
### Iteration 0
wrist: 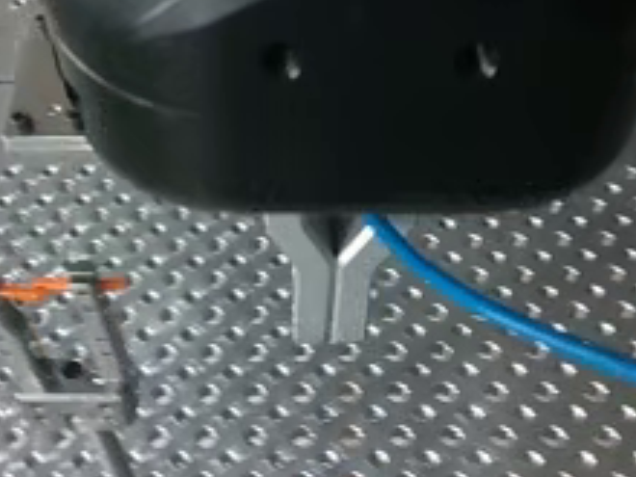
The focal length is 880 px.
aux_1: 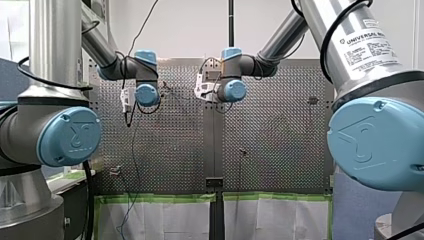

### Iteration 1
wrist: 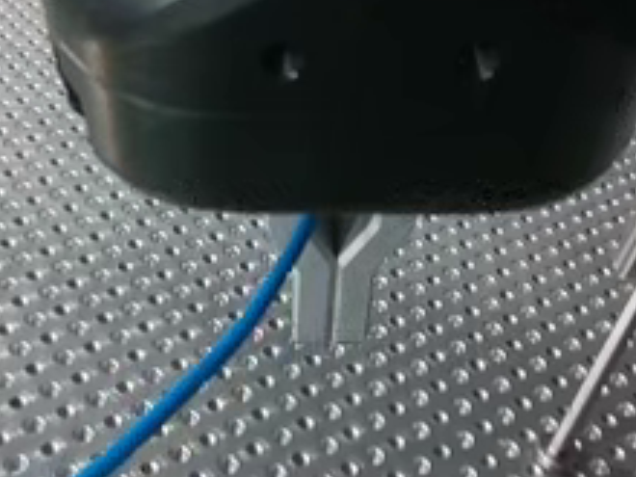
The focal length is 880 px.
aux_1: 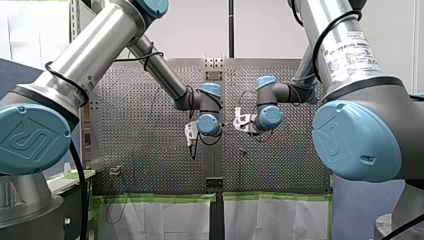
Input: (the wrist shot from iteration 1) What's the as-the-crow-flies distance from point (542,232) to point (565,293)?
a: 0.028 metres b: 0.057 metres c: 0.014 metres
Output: b: 0.057 metres
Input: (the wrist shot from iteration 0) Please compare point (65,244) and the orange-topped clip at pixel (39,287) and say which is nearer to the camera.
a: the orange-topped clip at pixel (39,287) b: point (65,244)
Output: a: the orange-topped clip at pixel (39,287)
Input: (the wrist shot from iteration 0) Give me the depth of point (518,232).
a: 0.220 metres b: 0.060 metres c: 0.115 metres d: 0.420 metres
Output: d: 0.420 metres
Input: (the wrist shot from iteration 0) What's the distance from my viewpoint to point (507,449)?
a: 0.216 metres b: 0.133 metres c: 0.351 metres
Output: c: 0.351 metres
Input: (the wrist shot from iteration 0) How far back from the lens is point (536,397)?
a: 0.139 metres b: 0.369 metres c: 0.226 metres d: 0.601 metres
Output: b: 0.369 metres
